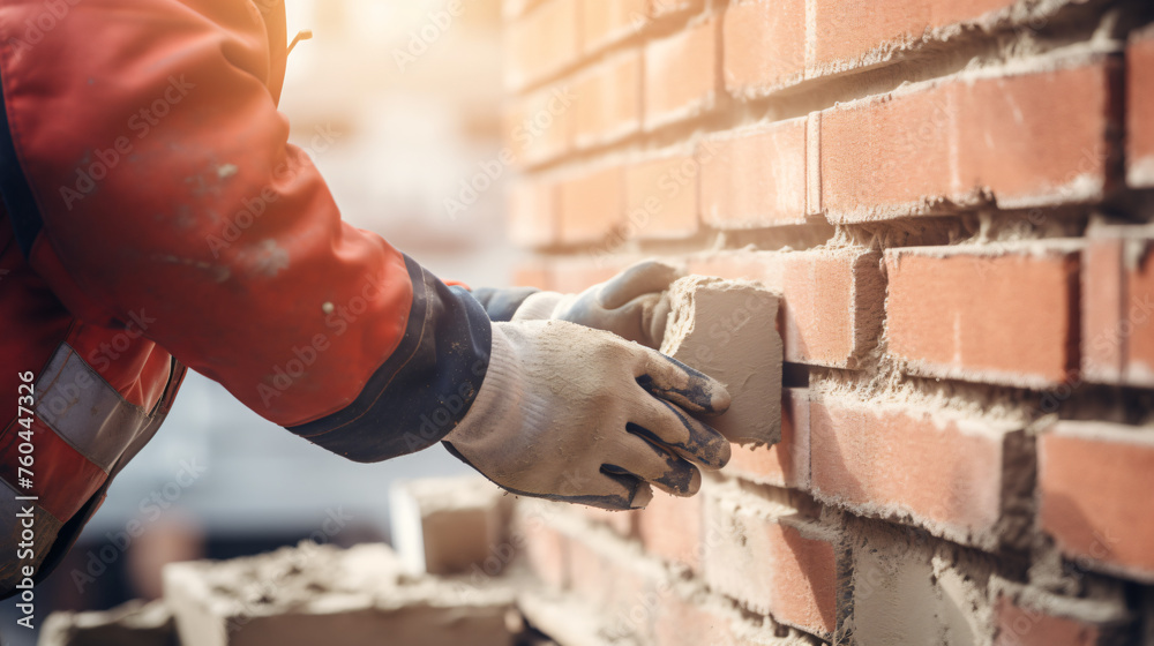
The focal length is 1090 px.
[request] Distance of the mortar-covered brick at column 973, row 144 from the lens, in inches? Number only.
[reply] 24.9
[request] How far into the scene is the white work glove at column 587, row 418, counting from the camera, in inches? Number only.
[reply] 28.9
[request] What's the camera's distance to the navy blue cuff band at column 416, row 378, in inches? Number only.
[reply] 27.5
